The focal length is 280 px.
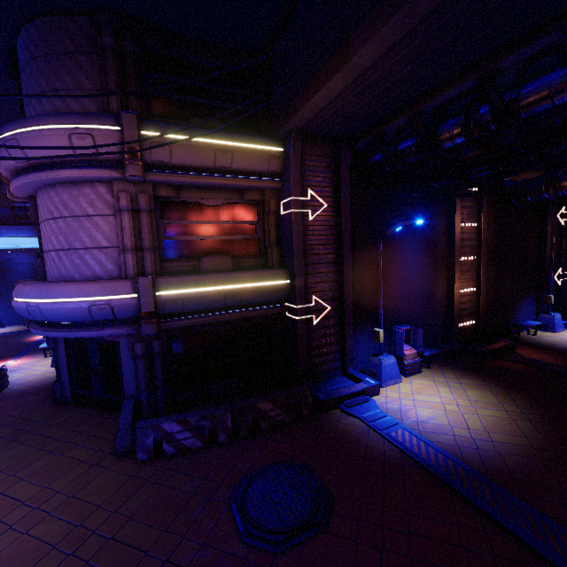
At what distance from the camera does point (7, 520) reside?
232 inches

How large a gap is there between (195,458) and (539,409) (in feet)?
34.3

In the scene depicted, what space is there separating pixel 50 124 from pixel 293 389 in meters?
10.2

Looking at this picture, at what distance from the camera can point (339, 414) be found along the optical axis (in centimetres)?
916

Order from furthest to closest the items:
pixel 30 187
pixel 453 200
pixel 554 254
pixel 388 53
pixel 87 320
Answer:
pixel 554 254 → pixel 453 200 → pixel 30 187 → pixel 87 320 → pixel 388 53

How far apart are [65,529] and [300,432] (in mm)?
5559

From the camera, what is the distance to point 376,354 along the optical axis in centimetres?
1138

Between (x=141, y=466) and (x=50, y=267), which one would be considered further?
(x=50, y=267)

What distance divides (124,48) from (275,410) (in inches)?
465

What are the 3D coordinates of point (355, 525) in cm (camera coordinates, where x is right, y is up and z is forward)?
(138, -463, 541)

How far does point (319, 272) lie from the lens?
10.8 metres

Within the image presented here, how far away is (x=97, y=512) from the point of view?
597 cm

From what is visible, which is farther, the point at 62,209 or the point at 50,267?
the point at 50,267

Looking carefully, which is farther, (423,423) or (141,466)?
(423,423)

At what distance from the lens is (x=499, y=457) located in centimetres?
697

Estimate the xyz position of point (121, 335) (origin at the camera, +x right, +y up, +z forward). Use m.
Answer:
(-5.34, -1.71, 9.36)

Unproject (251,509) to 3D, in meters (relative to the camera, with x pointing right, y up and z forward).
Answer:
(-0.66, -4.59, 5.75)

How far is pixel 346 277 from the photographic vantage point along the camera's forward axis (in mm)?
11086

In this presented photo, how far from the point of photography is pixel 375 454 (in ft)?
23.9

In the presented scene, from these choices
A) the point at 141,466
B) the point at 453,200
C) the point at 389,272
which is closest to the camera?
the point at 141,466

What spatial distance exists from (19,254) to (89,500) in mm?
28434

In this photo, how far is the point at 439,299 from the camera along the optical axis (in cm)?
1410

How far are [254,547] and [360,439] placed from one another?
3857mm
